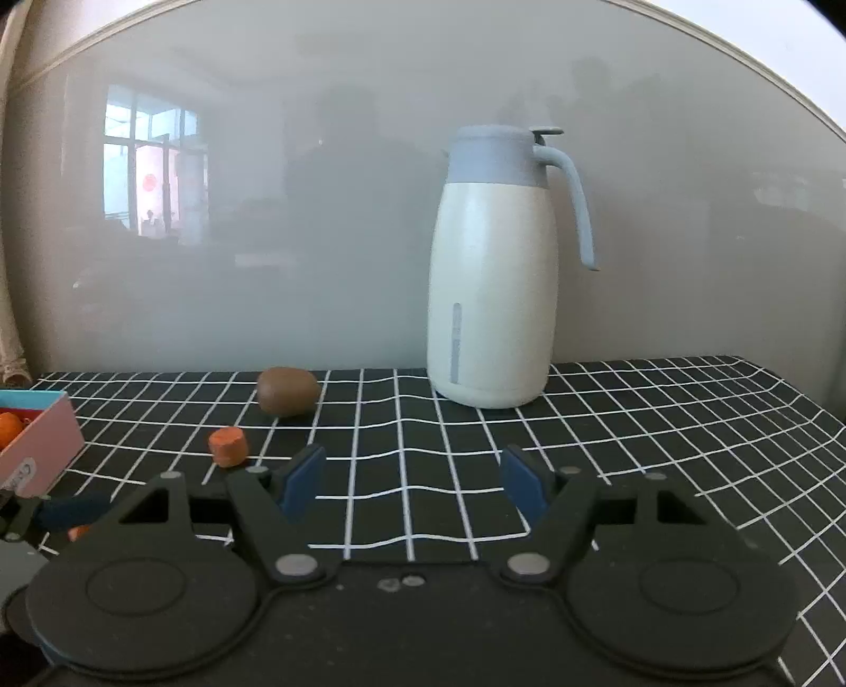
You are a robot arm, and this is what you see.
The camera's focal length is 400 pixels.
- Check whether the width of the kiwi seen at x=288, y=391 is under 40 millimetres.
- No.
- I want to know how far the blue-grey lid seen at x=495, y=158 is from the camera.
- About 302 millimetres from the camera.
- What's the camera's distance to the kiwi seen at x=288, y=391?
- Roughly 343 millimetres from the viewpoint.
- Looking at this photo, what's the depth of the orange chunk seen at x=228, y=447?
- Somewhere near 278 millimetres.
